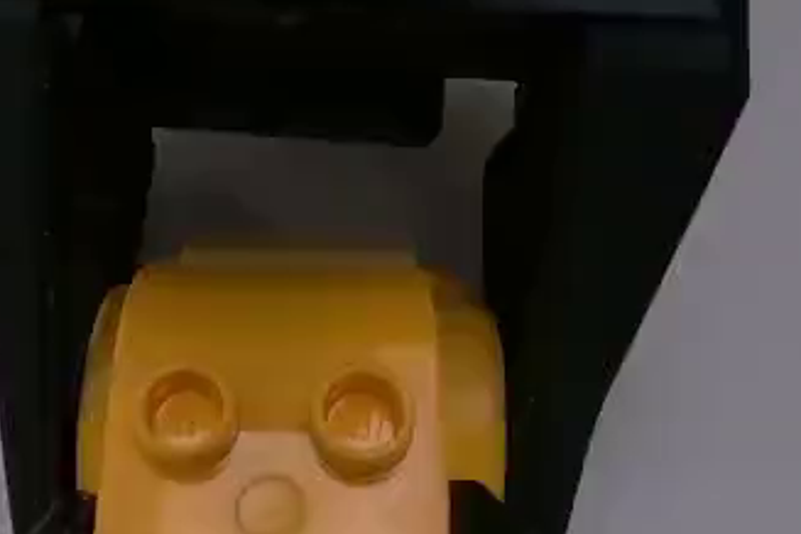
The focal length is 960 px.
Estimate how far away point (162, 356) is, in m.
0.096
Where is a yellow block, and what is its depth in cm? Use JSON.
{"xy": [285, 407], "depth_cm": 9.3}
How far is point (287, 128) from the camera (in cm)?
16.3
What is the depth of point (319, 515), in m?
0.088
